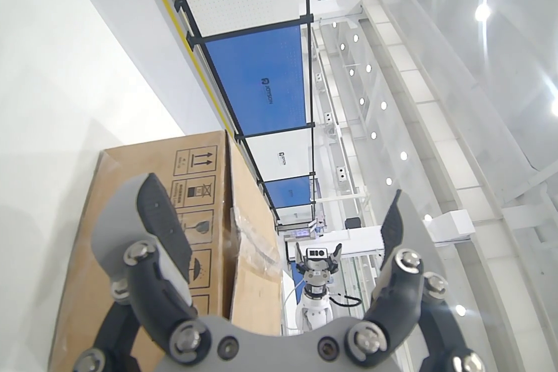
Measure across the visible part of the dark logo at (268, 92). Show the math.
Actual size ≈ 34.2 cm
Edge pixels: (264, 77), (271, 104)
Apparent size = √((271 − 264)² + (104 − 77)²) = 28 px
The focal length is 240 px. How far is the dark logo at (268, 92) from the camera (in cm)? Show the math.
Distance from the camera = focal length × actual size ÷ apparent size = 240 × 34.2 ÷ 28 = 293.1 cm
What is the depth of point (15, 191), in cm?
19.2
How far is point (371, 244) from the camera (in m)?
5.887
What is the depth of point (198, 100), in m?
2.340
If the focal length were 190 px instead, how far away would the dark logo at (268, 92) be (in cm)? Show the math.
Distance from the camera = focal length × actual size ÷ apparent size = 190 × 34.2 ÷ 28 = 232.1 cm
